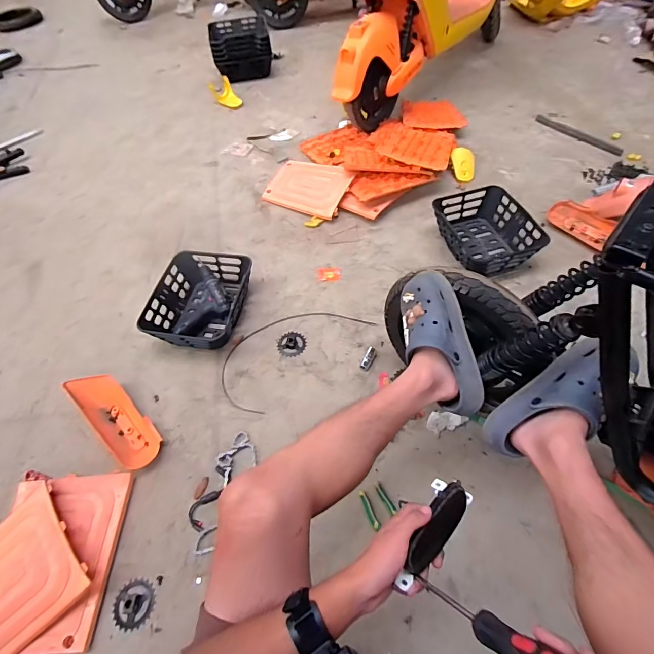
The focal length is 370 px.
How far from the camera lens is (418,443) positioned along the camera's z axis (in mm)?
925

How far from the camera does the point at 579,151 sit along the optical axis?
5.145ft

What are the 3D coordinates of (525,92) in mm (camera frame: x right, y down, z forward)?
(995, -1176, 1871)

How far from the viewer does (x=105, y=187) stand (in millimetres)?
1623

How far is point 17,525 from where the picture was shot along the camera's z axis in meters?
0.83

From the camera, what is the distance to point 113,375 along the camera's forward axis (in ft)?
3.60

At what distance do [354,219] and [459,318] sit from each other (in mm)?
826

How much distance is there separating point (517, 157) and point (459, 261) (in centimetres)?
71.2

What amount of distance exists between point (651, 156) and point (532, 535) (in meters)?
1.64

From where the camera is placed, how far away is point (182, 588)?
794 mm

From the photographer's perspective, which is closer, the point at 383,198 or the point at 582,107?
the point at 383,198

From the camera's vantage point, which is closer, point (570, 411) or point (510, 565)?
point (570, 411)

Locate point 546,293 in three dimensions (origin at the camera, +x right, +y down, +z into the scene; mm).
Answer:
(425, -65, 722)

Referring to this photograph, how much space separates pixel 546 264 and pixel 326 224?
30.18 inches

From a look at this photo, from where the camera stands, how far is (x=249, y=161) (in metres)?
1.67

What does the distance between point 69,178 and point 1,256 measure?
464mm

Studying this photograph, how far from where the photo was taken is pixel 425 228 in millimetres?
1381

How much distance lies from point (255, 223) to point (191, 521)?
1.04 meters

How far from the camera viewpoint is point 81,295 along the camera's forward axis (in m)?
1.31

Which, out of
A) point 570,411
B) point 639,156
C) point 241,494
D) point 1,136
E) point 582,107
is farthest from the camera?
point 1,136

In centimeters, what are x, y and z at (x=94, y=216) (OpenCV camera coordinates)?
(-96.5, -46.0, 154.8)

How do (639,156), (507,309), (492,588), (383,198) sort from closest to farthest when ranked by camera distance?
(507,309), (492,588), (383,198), (639,156)

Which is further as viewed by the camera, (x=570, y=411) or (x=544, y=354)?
(x=544, y=354)
